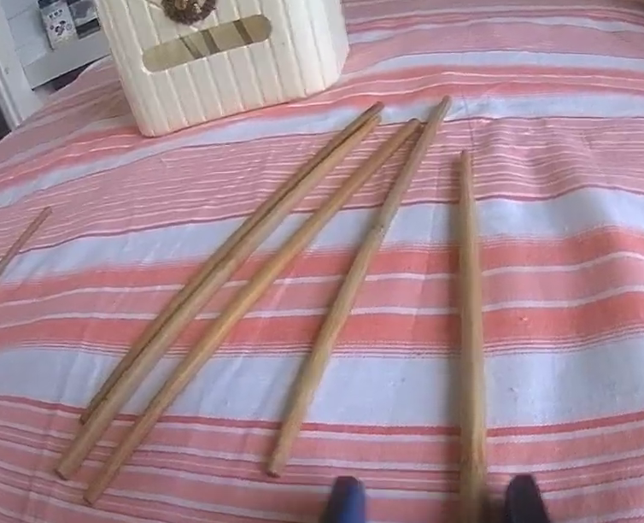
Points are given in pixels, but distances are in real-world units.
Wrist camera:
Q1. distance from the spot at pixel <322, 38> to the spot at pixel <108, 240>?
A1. That's roughly 0.191 meters.

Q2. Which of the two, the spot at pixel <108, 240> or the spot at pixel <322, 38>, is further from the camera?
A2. the spot at pixel <322, 38>

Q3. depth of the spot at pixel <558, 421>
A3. The spot at pixel <558, 421> sits about 0.123 meters away.

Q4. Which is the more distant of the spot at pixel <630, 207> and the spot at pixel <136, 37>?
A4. The spot at pixel <136, 37> is the more distant one.

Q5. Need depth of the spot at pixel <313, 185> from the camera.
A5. Maybe 0.247 meters.

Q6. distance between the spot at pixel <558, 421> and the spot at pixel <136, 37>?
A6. It's about 0.352 meters.

